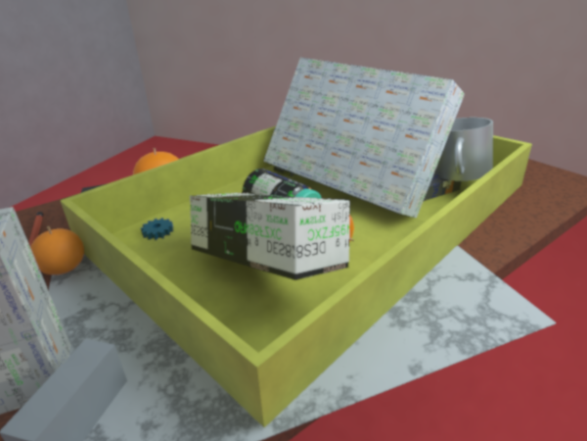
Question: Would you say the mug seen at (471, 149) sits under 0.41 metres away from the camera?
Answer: No

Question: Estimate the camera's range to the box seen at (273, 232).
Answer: 0.408 metres

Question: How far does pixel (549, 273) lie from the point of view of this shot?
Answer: 1.859 metres

